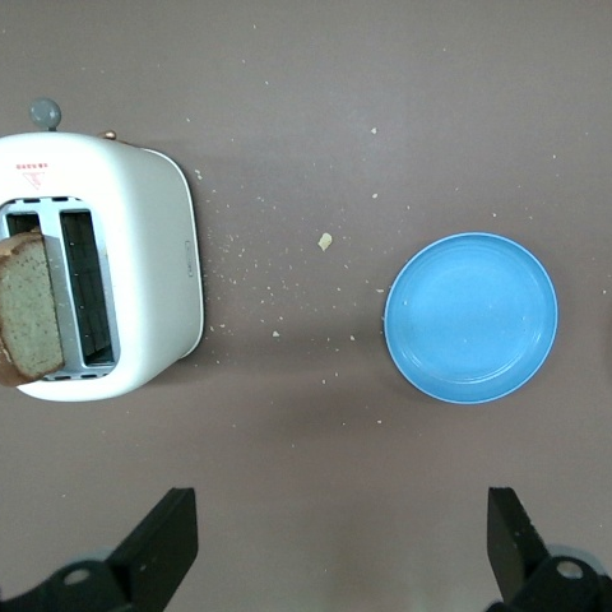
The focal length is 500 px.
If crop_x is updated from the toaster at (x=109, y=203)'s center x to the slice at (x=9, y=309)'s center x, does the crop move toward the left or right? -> Left.
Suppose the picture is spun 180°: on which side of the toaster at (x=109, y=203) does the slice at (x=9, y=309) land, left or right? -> Right.
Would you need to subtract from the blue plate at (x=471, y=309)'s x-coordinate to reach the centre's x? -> Yes.
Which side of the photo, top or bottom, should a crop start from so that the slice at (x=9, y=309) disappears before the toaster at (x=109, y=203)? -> Bottom.
